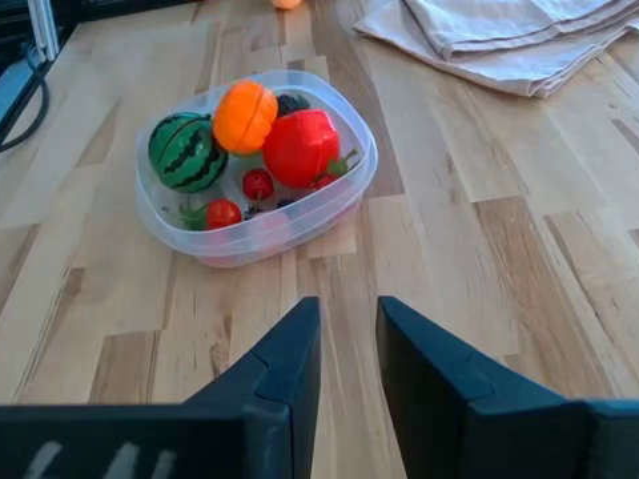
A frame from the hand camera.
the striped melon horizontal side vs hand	left
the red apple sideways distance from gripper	left by 20 millimetres
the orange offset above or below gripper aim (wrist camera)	up by 34 millimetres
